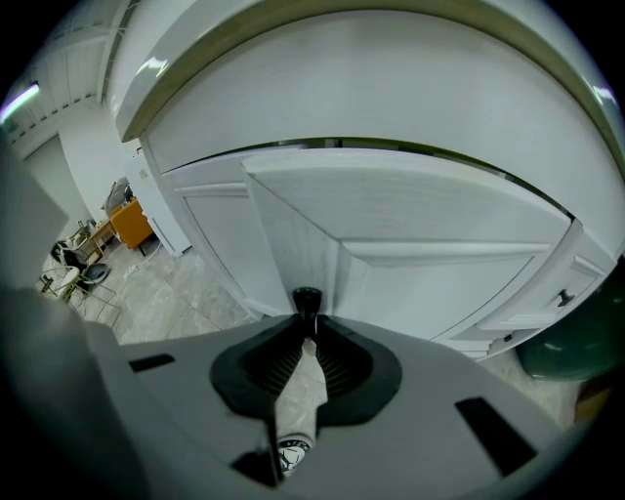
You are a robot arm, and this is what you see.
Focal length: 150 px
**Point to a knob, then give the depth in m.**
307,297, 0.10 m

